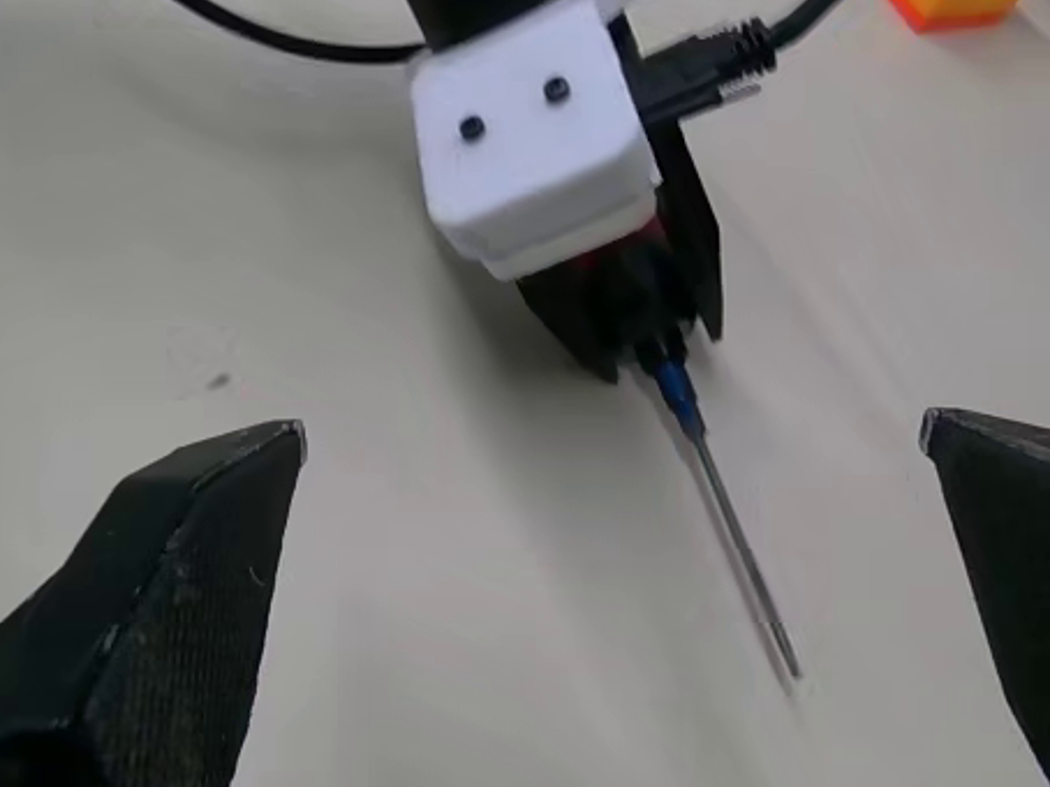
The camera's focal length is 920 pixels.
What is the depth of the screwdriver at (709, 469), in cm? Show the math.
Real size ≈ 10.2 cm
Edges: (660, 355), (799, 679)
Size in pixels = sqrt((799 - 660)^2 + (679 - 355)^2) = 353 px
Depth = focal length * real size / size in pixels = 920 * 10.2 / 353 = 26.6 cm
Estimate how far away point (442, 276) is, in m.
0.300
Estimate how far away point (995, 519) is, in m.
0.089
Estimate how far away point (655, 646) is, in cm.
25.4
